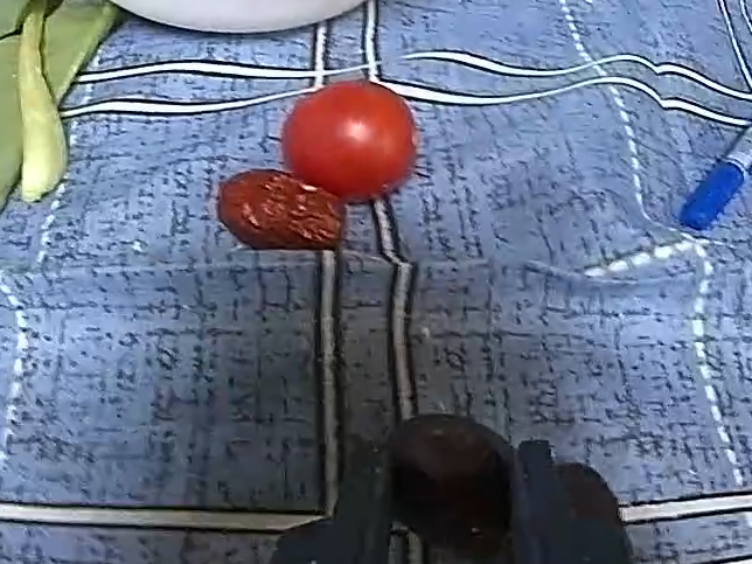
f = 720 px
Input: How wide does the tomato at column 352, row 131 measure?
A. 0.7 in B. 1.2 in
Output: B. 1.2 in
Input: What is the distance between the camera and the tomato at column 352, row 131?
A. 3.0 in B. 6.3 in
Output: B. 6.3 in
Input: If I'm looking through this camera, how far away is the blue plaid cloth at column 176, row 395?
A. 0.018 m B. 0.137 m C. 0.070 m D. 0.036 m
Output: B. 0.137 m
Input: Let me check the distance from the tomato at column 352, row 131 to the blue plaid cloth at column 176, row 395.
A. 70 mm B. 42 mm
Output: A. 70 mm
